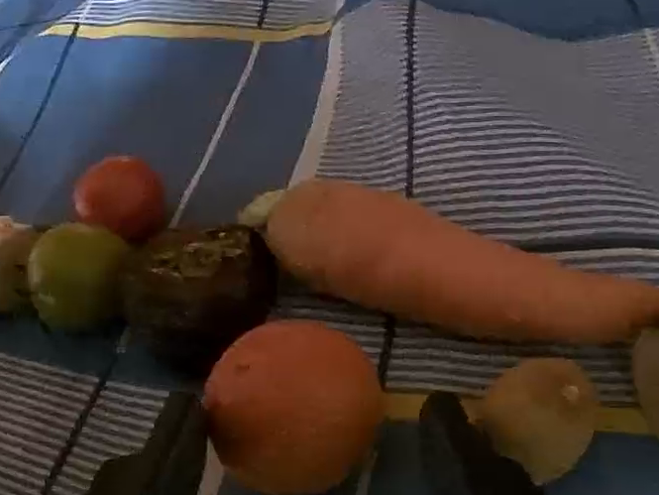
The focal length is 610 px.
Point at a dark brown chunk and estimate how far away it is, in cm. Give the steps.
Location: (206, 292)
Edges: (142, 336), (259, 234)
Span in the image = √((259 - 142)² + (336 - 234)²) = 155 px
True span ≈ 4.1 cm
Depth = focal length × true span / span in the image = 610 × 4.1 / 155 = 16.1 cm
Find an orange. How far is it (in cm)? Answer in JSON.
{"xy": [294, 409], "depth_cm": 11.3}
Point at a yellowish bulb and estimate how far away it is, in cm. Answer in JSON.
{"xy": [542, 415], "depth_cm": 11.2}
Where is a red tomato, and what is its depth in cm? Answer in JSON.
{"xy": [119, 196], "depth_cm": 18.1}
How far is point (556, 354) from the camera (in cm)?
13.8
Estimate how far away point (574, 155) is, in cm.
17.0
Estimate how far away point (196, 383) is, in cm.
15.7
